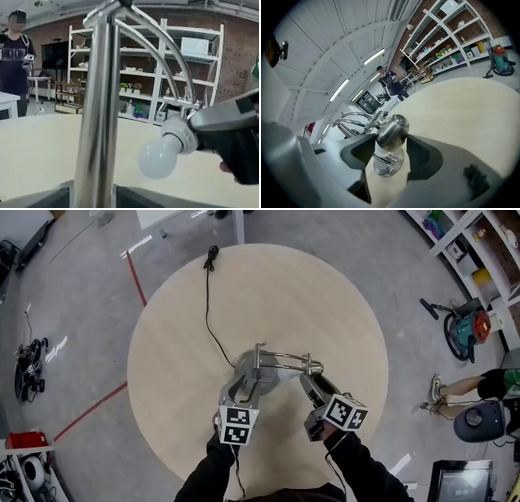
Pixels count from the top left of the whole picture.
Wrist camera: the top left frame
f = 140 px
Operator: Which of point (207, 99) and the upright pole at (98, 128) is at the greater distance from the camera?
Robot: point (207, 99)
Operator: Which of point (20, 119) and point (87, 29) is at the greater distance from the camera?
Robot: point (87, 29)
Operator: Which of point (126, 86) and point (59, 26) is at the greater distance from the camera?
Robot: point (59, 26)
